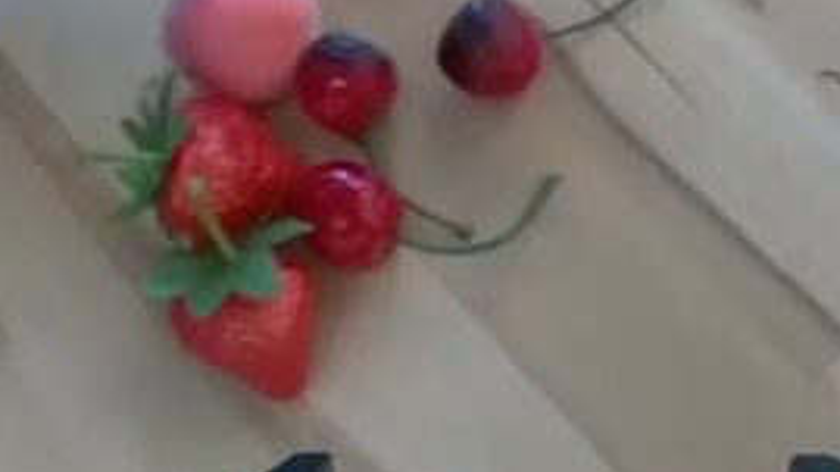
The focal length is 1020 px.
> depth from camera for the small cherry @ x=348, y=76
22.3 cm
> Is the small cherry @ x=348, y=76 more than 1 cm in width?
yep
